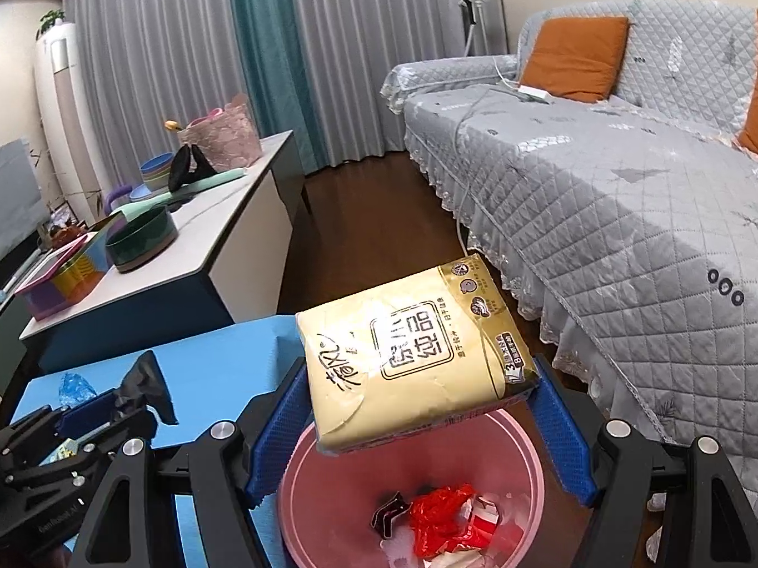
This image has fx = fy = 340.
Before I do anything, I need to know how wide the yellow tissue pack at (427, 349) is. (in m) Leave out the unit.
0.068
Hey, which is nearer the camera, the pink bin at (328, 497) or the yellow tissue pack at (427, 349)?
yellow tissue pack
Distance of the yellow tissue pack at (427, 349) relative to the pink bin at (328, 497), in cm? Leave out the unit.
34.8
